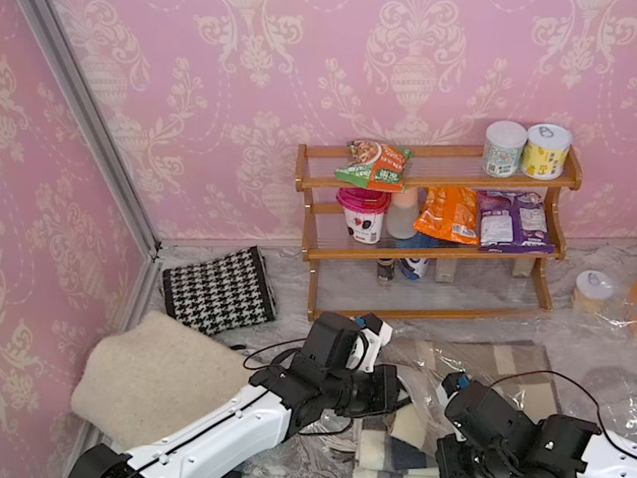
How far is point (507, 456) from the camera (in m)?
0.600
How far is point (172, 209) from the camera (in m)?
1.188
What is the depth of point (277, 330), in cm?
108.1
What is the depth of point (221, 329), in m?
1.057
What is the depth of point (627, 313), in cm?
107.3
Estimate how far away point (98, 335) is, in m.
1.042
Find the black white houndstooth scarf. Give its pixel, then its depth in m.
(228, 292), 1.086 m
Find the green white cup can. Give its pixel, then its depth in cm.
(503, 159), 90.0 cm
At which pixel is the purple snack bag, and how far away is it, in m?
(513, 221), 1.015 m
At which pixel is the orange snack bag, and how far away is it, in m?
(448, 213), 1.022 m
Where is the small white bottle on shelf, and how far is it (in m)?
(402, 209), 0.980 m
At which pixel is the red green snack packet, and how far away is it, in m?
(374, 164), 0.890 m
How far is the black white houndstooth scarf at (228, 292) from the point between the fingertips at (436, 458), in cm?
54.1
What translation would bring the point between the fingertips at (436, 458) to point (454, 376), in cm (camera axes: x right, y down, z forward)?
1.9, -13.3, -6.3
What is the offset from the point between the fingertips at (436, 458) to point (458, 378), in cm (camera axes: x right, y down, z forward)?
2.3, -13.1, -6.7
